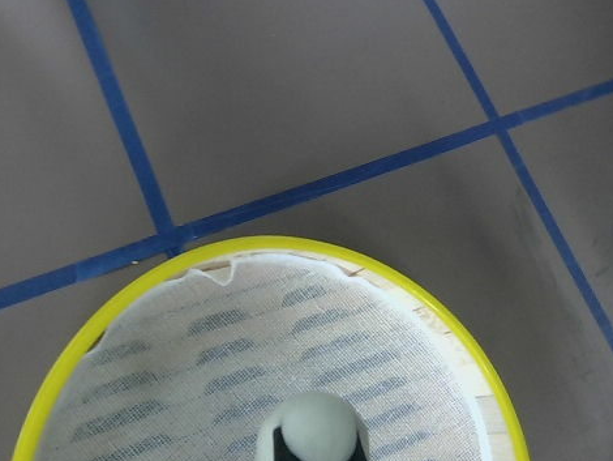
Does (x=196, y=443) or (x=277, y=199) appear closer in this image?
(x=196, y=443)

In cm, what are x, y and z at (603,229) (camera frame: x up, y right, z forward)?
(0.1, 20.2, 42.4)

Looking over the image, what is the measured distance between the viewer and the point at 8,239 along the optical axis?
11.42 inches

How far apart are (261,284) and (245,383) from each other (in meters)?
0.049

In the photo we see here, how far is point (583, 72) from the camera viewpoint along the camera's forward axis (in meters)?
0.468

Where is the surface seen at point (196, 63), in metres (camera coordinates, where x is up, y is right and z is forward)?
(0.099, -0.066, 0.358)

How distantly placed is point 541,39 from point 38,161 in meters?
0.367

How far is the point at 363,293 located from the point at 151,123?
0.152 meters

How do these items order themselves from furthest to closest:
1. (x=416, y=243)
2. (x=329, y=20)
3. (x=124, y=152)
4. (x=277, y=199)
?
1. (x=329, y=20)
2. (x=416, y=243)
3. (x=277, y=199)
4. (x=124, y=152)

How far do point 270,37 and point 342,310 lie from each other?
0.608ft

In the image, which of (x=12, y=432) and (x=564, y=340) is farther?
(x=564, y=340)

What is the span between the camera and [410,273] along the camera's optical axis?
0.361m

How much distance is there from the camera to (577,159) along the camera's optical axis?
0.437 m

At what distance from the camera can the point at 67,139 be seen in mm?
316

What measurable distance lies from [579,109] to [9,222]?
392 mm

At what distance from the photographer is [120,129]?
12.92 inches

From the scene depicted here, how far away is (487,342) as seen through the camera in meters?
0.363

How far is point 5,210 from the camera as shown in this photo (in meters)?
0.294

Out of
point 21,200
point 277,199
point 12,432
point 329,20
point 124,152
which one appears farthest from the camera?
point 329,20

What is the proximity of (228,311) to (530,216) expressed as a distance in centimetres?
22.4

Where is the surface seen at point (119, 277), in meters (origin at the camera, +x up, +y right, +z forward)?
(-0.024, -0.095, 0.302)

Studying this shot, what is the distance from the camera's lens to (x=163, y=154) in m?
0.332
